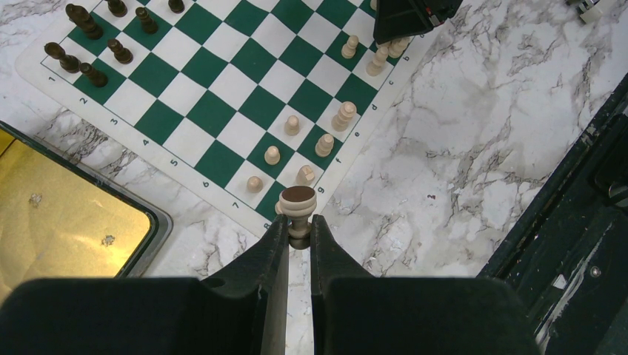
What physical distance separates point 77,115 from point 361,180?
0.292 meters

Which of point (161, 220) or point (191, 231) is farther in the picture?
point (191, 231)

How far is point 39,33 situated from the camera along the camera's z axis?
32.2cm

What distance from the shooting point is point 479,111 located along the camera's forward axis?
1.226 ft

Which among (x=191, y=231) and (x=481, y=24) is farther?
(x=481, y=24)

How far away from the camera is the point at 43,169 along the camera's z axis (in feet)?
0.987

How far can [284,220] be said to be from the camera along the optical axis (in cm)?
13.5

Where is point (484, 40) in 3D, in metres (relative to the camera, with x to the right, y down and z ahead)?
(0.205, -0.173, 0.390)

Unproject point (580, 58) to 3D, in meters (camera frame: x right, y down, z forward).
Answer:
(0.335, -0.156, 0.404)

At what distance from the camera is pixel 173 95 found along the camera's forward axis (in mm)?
328

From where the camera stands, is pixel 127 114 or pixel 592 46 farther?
pixel 592 46

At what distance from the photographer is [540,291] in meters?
0.348

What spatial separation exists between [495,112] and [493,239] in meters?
0.149

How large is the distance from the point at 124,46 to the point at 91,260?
217mm

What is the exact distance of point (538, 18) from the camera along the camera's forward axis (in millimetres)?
406

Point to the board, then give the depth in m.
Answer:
[222, 111], 0.332 m

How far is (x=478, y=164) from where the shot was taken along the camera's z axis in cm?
36.3

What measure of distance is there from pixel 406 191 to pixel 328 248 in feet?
0.864
